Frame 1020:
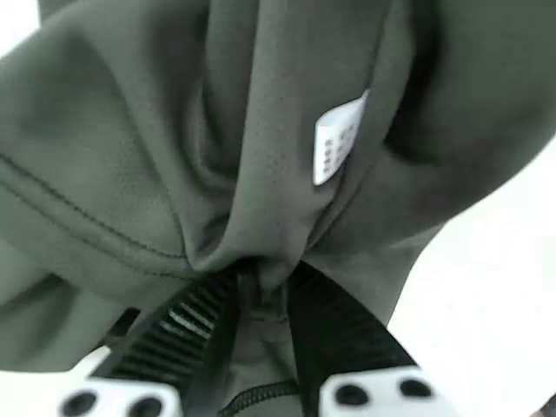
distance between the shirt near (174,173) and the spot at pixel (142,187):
0.4 inches
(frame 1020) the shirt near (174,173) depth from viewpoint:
4.4 inches
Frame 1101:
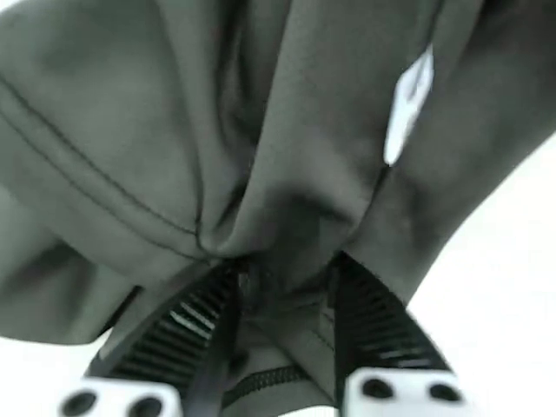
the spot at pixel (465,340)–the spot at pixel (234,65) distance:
5.1 inches
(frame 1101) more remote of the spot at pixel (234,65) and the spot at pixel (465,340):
the spot at pixel (465,340)
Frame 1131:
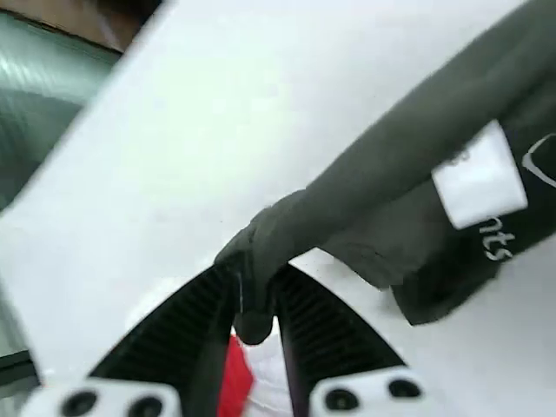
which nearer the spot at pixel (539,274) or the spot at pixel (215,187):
the spot at pixel (539,274)
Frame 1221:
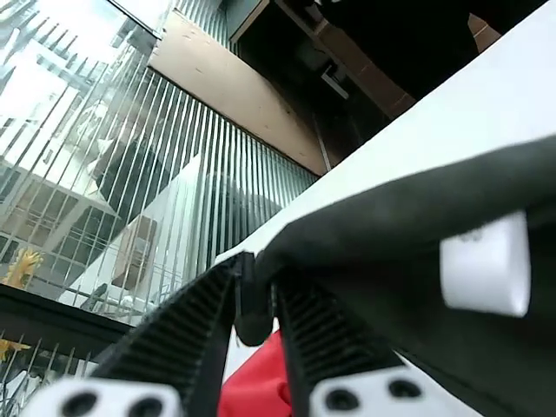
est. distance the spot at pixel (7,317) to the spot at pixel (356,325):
21.8 inches
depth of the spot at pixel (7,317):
19.7 inches
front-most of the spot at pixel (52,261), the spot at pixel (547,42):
the spot at pixel (547,42)
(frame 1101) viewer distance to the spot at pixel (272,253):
5.1 inches
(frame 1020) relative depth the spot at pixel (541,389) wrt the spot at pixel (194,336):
2.9 inches
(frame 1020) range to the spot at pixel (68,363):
5.7 inches
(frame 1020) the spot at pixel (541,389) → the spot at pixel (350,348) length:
5.2 inches
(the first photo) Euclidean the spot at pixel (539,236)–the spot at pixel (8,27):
6.9 inches
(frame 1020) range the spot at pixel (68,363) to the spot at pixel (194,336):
3.3 inches
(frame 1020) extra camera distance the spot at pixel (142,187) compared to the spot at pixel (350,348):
1.0 inches
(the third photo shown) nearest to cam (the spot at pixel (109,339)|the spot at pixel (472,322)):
the spot at pixel (472,322)
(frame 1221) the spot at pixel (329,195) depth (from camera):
24.9 inches
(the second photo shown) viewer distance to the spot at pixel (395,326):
3.6 inches
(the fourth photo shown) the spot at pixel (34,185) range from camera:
30.0 inches
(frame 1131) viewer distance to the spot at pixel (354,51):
12.6 inches
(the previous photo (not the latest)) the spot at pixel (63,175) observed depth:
19.6 inches
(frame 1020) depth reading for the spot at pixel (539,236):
5.3 inches
